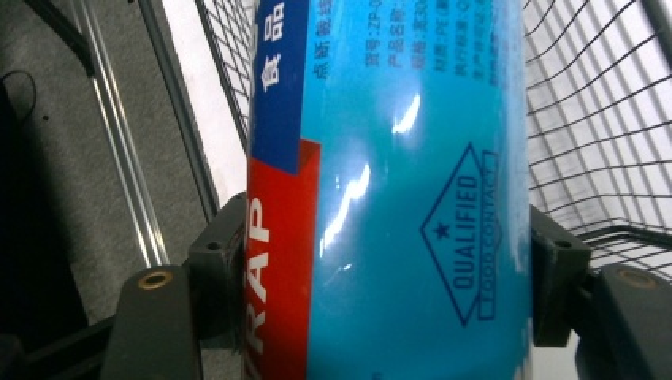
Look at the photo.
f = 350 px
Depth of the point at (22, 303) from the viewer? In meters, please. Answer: 0.879
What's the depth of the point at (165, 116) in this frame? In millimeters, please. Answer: 998
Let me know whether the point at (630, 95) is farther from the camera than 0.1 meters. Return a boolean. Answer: True
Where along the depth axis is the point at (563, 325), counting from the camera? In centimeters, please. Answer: 7.3
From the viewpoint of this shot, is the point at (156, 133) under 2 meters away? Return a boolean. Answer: True
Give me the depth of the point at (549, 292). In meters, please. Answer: 0.070
